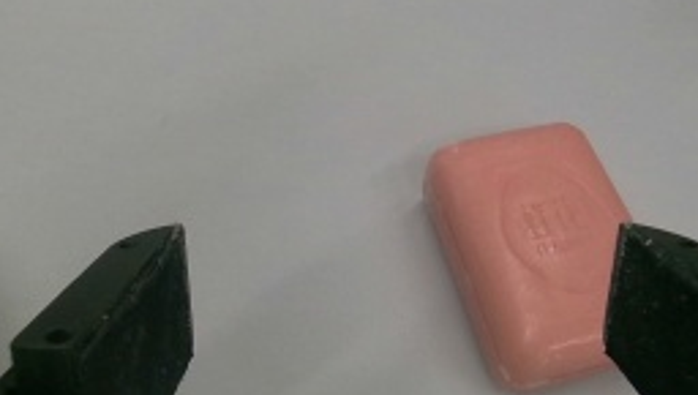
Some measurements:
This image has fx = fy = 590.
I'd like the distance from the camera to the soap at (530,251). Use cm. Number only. 16.7
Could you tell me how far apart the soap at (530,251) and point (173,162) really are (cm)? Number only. 12.6
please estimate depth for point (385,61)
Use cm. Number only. 24.2
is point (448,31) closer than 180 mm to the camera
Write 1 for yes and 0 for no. 0
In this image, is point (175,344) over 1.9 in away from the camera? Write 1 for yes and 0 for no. 1
